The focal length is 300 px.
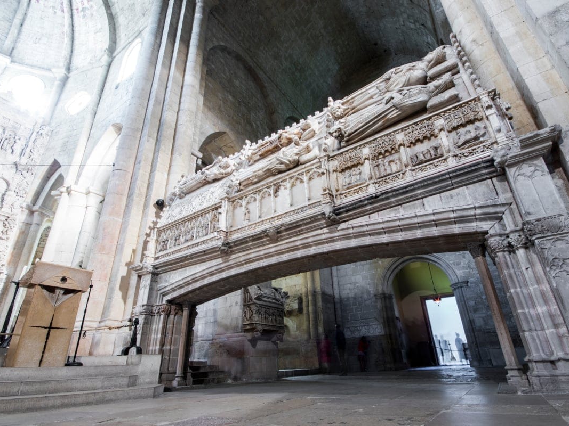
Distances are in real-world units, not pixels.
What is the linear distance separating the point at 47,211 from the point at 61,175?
2142mm

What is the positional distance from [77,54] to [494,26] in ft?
78.4

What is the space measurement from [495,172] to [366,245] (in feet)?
6.88

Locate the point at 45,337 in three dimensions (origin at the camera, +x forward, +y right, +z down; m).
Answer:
(4.47, -3.39, 1.78)

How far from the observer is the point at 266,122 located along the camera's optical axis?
55.0 ft

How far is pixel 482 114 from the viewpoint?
15.1 feet

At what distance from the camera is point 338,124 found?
655 cm

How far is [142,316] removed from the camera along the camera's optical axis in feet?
23.9

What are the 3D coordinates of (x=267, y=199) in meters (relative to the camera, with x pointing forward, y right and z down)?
(6.83, -0.37, -0.30)

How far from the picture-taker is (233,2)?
15.0m

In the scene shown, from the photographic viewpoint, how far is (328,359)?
10468mm

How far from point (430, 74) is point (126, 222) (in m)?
8.69

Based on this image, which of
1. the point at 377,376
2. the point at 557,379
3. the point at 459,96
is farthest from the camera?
the point at 377,376

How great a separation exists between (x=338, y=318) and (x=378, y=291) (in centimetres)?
195

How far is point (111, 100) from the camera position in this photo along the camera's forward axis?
601 inches

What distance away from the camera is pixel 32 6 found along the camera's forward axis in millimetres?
20573

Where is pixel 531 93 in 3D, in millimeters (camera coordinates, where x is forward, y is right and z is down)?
(4428, 3719, -1795)

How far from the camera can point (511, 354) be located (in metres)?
3.53

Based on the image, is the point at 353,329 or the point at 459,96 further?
the point at 353,329

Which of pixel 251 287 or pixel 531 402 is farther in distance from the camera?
pixel 251 287

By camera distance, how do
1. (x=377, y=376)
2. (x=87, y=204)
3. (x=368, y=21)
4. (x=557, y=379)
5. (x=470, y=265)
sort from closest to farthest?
(x=557, y=379) < (x=377, y=376) < (x=470, y=265) < (x=87, y=204) < (x=368, y=21)

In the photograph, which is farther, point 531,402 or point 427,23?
point 427,23

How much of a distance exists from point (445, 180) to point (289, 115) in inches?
565
